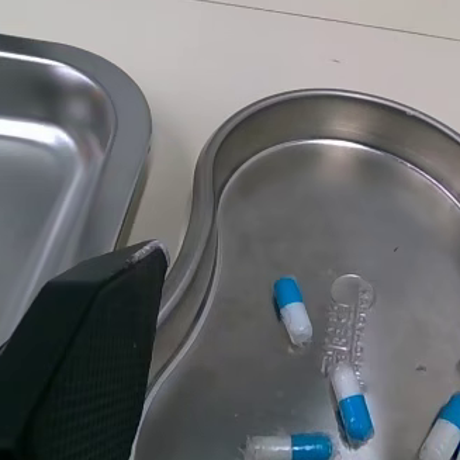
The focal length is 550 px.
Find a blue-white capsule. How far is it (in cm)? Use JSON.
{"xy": [293, 314], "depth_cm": 17.0}
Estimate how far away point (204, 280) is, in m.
0.169
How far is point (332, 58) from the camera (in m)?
0.290
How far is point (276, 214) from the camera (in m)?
0.199
